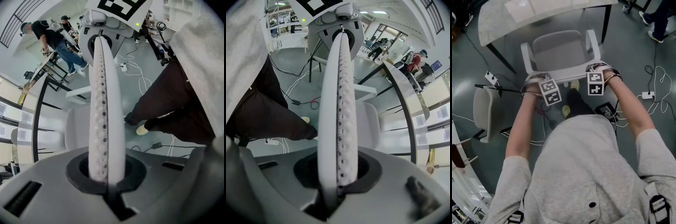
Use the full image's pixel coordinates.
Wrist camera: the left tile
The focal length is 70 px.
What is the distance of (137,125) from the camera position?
855 millimetres

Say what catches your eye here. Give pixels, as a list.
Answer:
- backrest (80, 127)

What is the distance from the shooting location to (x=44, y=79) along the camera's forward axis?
39.6 centimetres

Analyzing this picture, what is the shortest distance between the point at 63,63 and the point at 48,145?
351.2cm

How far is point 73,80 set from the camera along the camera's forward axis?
1.407 meters

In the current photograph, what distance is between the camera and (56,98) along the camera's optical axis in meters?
1.344

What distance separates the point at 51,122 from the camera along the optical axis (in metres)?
1.165

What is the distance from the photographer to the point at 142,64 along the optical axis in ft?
3.710

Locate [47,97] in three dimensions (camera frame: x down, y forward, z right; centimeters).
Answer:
(-46.3, 148.3, -201.5)

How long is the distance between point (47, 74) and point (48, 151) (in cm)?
161.3

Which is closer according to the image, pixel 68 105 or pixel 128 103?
pixel 128 103

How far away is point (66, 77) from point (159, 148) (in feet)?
8.540

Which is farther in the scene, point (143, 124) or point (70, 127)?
point (143, 124)

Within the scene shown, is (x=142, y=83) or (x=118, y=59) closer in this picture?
(x=142, y=83)

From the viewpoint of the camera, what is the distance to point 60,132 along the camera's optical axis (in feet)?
3.449

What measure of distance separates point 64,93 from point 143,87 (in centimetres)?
170.1

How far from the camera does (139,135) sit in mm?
810

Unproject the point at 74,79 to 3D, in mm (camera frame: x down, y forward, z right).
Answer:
(-826, 1405, -924)
